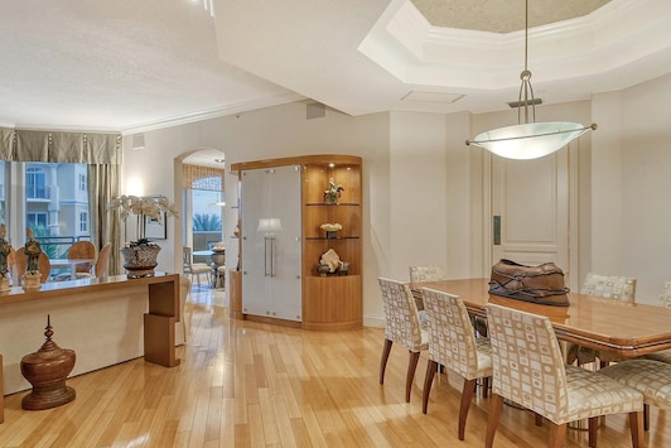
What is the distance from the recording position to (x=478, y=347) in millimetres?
2801

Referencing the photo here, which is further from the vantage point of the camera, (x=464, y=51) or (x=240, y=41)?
(x=464, y=51)

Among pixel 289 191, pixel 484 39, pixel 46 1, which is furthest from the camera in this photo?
pixel 289 191

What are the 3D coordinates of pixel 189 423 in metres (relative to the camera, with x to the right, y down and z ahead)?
(-0.93, 1.27, 2.69)

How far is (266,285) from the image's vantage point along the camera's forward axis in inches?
214

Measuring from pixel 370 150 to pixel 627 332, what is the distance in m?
3.68

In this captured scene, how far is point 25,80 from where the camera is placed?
504 centimetres

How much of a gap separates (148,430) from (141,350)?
61.9 inches

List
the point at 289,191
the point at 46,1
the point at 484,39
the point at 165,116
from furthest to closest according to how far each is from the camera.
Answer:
the point at 165,116, the point at 289,191, the point at 484,39, the point at 46,1

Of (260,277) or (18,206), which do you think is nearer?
(260,277)

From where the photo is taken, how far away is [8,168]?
22.9 ft

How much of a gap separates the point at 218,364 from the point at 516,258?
3.64m

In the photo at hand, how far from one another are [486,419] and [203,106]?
5478 mm

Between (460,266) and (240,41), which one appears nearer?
(240,41)

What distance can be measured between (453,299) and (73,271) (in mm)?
6210

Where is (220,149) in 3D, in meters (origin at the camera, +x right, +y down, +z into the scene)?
(-1.75, -1.13, 6.50)

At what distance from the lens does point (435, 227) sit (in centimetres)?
535

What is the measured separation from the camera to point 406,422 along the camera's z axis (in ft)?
9.02

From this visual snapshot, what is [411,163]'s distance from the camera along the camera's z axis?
527 centimetres

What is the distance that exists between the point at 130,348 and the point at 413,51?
12.5 feet

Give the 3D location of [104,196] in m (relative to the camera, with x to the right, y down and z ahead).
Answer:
(-4.10, -0.49, 7.52)

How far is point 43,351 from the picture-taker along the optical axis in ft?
9.66

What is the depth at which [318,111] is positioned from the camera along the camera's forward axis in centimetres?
558
